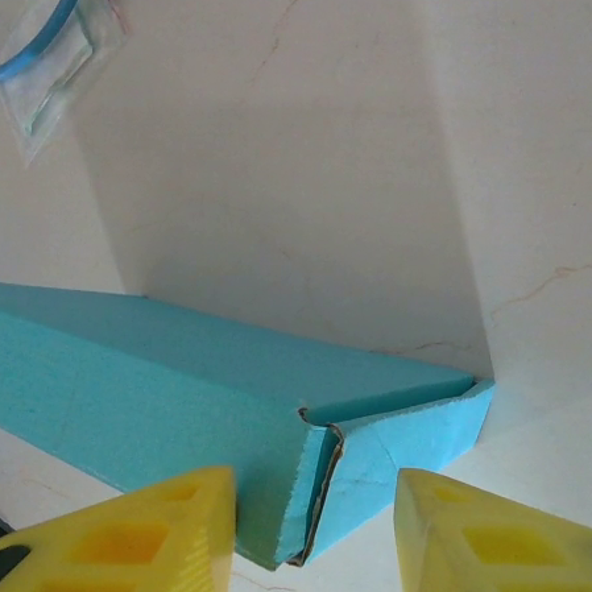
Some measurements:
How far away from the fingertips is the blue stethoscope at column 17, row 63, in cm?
36.4cm
